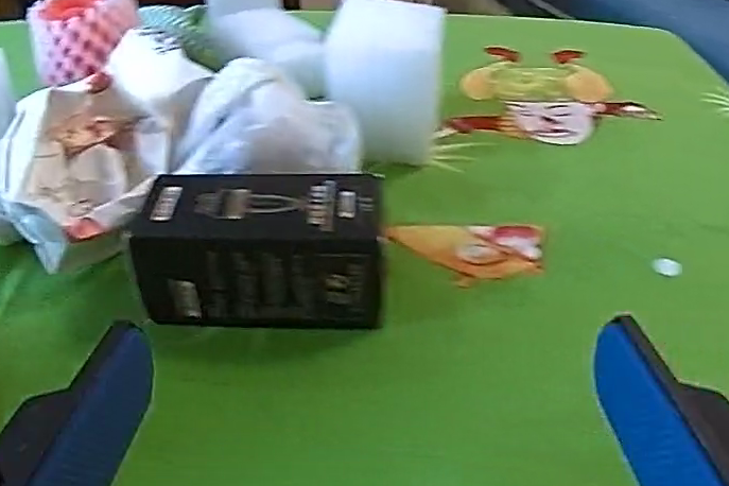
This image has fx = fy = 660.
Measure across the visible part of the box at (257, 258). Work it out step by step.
Physical size ≈ 5.3 cm
Edge pixels: (257, 174), (257, 328)
Size in the image = 328 - 174 = 154 px
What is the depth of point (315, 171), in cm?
24.4
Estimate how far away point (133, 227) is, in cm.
20.3
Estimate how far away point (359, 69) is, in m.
0.288
